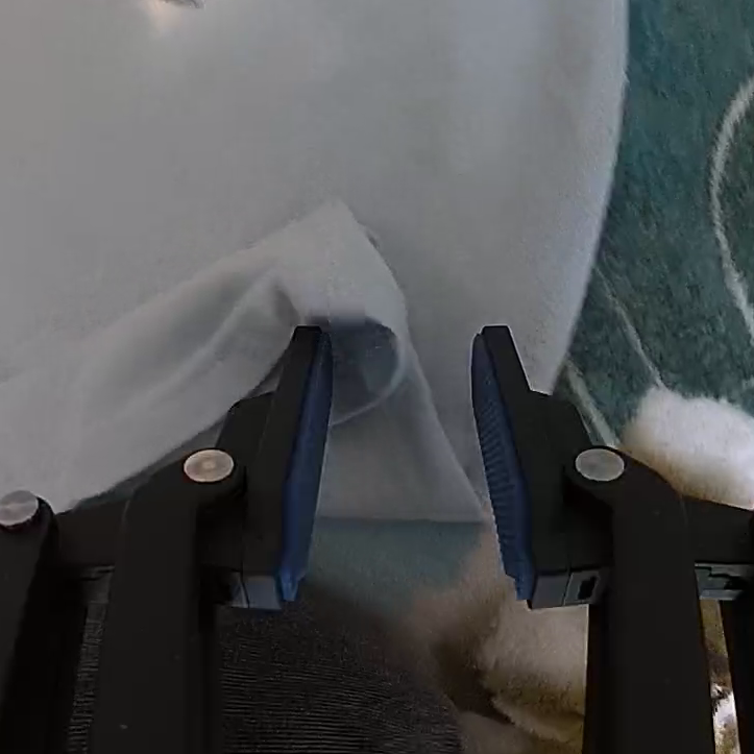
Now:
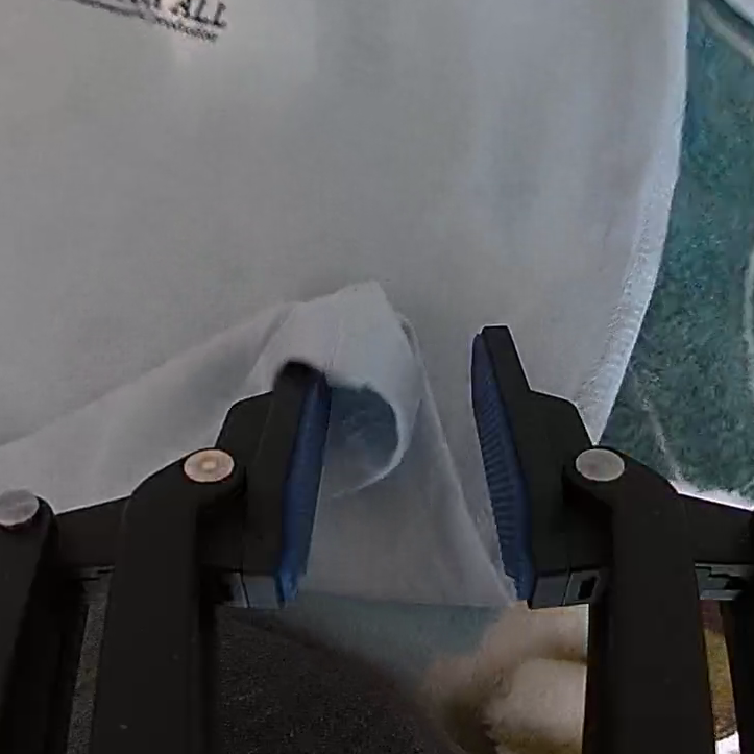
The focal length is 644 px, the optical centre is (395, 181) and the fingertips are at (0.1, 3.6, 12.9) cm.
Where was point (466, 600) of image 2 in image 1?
[448, 514]
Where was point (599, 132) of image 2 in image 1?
[548, 53]
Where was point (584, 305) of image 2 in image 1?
[543, 208]
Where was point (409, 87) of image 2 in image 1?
[371, 24]
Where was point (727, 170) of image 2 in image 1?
[682, 78]
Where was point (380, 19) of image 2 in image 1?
out of view
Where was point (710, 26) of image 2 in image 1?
out of view
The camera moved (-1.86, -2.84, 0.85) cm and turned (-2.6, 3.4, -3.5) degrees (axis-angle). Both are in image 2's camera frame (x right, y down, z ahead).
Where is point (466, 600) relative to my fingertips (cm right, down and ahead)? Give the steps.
Match in image 1: (448, 514)
Lens distortion: too large to triangulate
Estimated depth ≈ 13.5 cm
Right of the camera ≈ 1.8 cm
Down from the camera ≈ 10.4 cm
From the fingertips = (right, down, depth) - fingertips = (1.8, 10.4, 13.5) - (0.1, 3.6, 12.9) = (1.7, 6.8, 0.6) cm
Would closing now pinch that exact spot? no
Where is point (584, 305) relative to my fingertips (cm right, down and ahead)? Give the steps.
Match in image 1: (543, 208)
Lens distortion: small
Corrected for the turn = (543, 208) rotated by (2.6, -3.4, 3.5) degrees = (502, 186)
Disparity in y = 186 - 305 = -119 px
Pixels from centre = 186 - 181 = 5 px
Depth = (focal length · move down - pixels from centre · move ahead) / disparity = (644 · (-2.84) - 5 · 0.85) / (-119) = (-1828.96 - 4.25) / (-119) = -1833.21 / (-119) = 15.4 cm
Right of the camera ≈ 4.7 cm
Down from the camera ≈ 3.1 cm
From the fingertips = (right, down, depth) - fingertips = (4.7, 3.1, 15.4) - (0.1, 3.6, 12.9) = (4.6, -0.5, 2.5) cm
Would closing now pinch that exact spot? no
